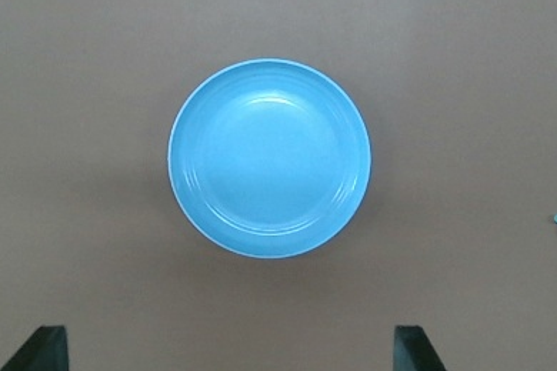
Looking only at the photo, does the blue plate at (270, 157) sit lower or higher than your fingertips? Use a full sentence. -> The blue plate at (270, 157) is higher in the photo.
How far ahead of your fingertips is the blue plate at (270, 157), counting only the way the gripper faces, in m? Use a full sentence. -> Measured along the approach axis, the fingertips are short of the blue plate at (270, 157) by 0.395 m.
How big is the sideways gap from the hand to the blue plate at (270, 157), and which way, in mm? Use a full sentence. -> The lateral shift required before the jaws line up with the blue plate at (270, 157) is 13 mm right.
